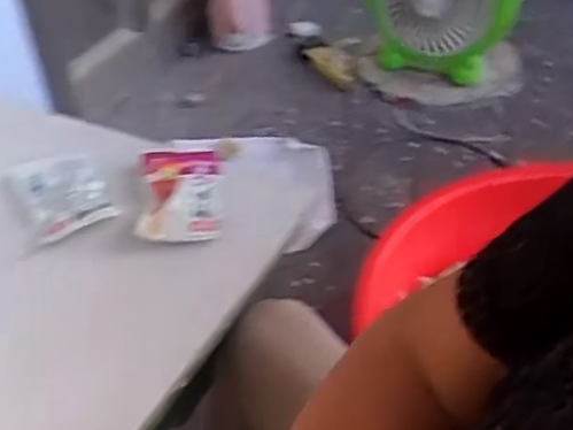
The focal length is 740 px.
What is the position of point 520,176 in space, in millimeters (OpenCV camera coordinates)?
(371, -61, 1188)

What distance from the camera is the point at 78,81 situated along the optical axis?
5.133ft

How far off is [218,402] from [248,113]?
116.0 cm

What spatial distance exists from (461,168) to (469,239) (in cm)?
40.2

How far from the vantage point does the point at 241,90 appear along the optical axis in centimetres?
171.8

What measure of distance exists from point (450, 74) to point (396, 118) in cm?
34.2

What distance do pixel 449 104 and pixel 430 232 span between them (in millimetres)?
230

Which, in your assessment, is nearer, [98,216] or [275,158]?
[98,216]

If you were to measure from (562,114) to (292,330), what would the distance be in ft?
3.944

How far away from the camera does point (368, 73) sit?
1264 millimetres

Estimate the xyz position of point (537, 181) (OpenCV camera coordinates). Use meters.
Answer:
(0.395, -0.053, 1.178)

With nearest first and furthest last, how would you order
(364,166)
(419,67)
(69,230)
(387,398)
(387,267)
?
(387,398) → (69,230) → (387,267) → (419,67) → (364,166)

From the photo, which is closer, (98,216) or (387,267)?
(98,216)

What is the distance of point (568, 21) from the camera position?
5.457ft

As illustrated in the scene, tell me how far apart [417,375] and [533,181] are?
87.3 cm

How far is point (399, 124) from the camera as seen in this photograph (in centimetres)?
156.1

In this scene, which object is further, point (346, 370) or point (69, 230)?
point (69, 230)

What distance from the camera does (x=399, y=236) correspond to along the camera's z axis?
3.582 ft

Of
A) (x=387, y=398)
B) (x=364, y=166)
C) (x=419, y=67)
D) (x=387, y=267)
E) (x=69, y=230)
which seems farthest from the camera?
(x=364, y=166)

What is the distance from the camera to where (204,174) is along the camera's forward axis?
75.2 cm

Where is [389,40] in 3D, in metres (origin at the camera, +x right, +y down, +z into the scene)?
(0.174, -0.294, 1.255)

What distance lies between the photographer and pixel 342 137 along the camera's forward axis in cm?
158.8

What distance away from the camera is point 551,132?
1.620m
